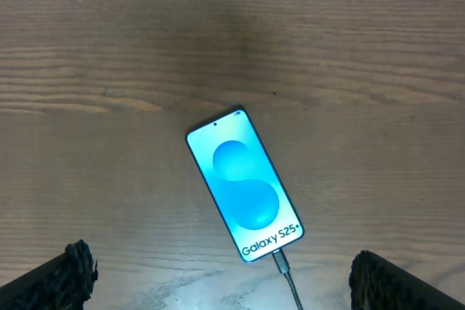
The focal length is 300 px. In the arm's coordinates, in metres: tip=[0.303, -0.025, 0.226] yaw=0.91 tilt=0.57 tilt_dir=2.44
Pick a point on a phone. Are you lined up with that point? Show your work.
Phone: pixel (225, 145)
Spot straight below the gripper: (216, 217)
Offset right in the image ≈ 0.008 m
Offset up in the image ≈ 0.080 m
Image right, in the arm's axes = (cos(yaw), sin(yaw)) = (cos(0.91), sin(0.91)) = (0.614, 0.790)
Image up, in the arm's axes = (-sin(yaw), cos(yaw)) = (-0.790, 0.614)
Move = offset right × image right + offset up × image up = 0.008 × (0.614, 0.790) + 0.080 × (-0.790, 0.614) = (-0.058, 0.055) m
Goal = tip + move = (0.303, -0.025) + (-0.058, 0.055) = (0.245, 0.030) m
Distance to move = √((-0.058)² + 0.055²) = 0.080 m
Lined up (within 0.02 m)? 0.080 ≥ 0.02, so no
